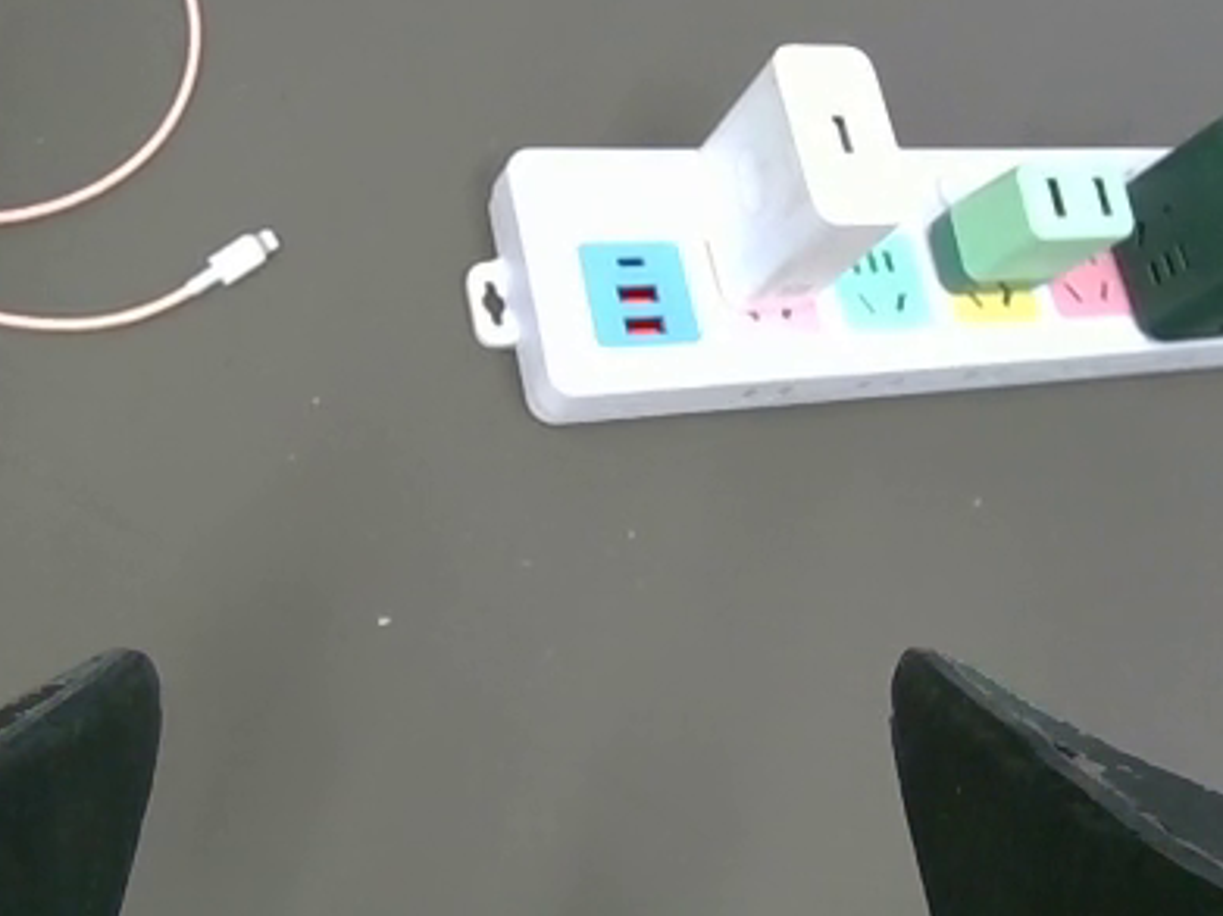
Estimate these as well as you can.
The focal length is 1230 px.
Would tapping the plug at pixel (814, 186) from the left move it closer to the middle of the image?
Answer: no
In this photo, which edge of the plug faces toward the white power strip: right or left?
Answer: left
